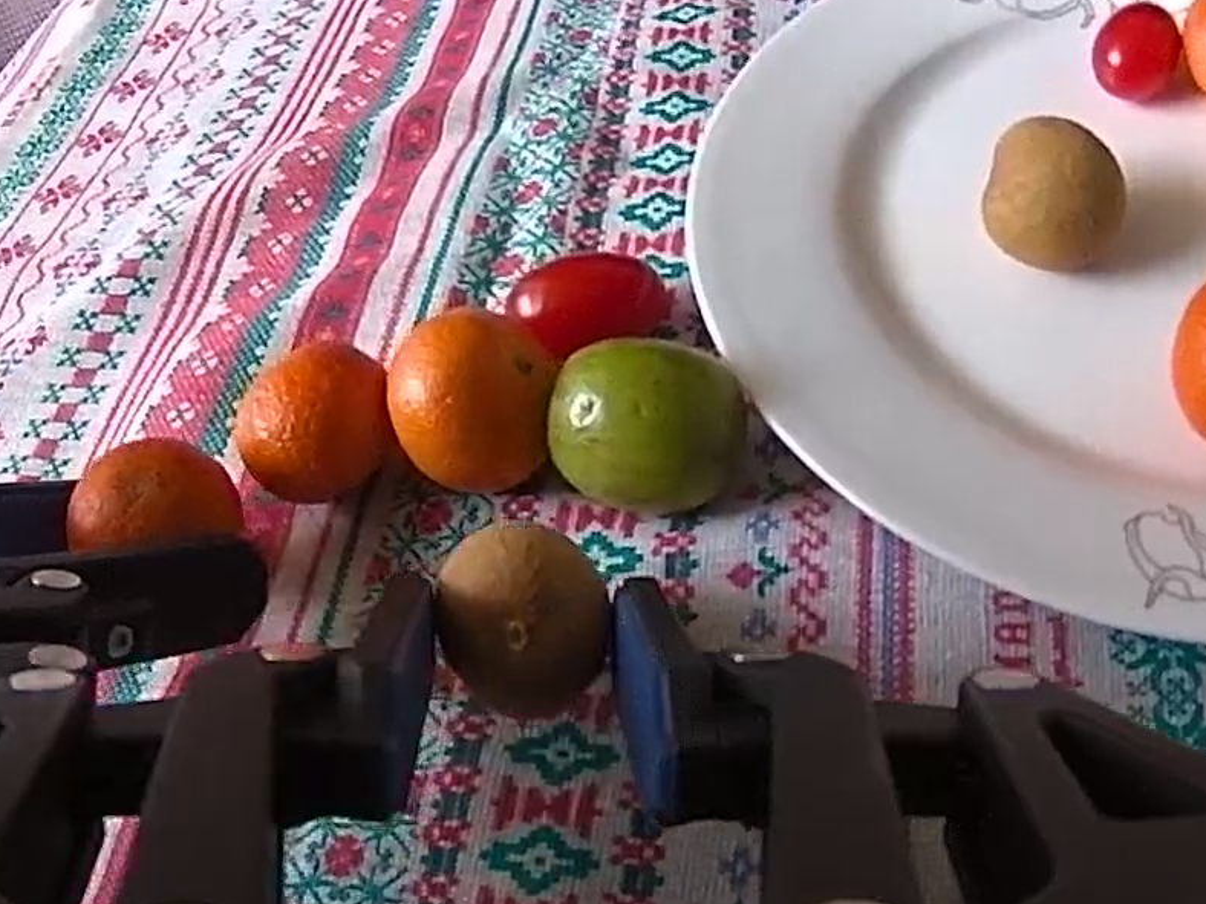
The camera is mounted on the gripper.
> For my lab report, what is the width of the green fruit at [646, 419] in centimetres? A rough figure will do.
roughly 3 centimetres
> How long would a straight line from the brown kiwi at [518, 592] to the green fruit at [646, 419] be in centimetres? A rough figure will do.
roughly 5 centimetres
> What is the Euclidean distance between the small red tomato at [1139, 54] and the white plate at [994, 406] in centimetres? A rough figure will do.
roughly 10 centimetres
